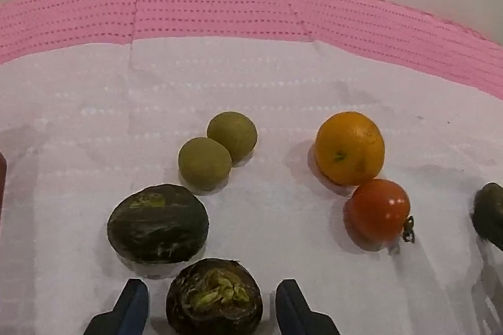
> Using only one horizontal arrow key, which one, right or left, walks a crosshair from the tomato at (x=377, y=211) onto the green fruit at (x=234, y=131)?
Left.
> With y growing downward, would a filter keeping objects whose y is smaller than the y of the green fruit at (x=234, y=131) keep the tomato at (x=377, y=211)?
No.
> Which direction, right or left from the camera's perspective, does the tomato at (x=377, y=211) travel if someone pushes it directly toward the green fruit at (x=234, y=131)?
Left.
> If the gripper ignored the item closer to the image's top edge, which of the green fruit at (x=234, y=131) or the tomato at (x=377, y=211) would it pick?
The tomato.
